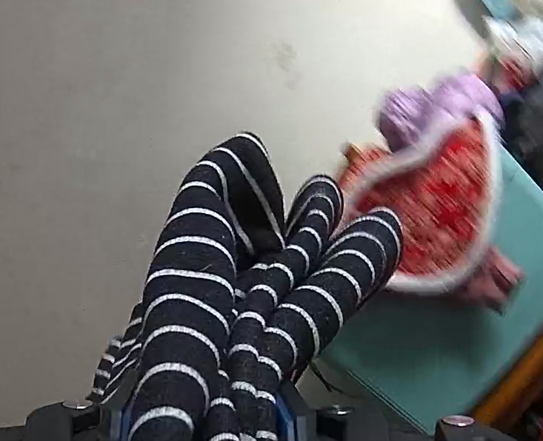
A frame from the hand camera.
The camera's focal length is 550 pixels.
> In this picture, how far from the camera is the spot at pixel (178, 135)? Measure in meters.
1.4 m
> Guess how far the spot at pixel (298, 36) is from the lens. Measure in meters.
1.4 m
> How far does the spot at pixel (41, 41) lie from the point of view of this shot? Measure in meters.
1.4 m
> Check: the spot at pixel (1, 409) nearer than 3 m to camera? Return a boolean.
true
> Find the distance between the spot at pixel (258, 35) and the camera. Measure in meters.
1.4 m
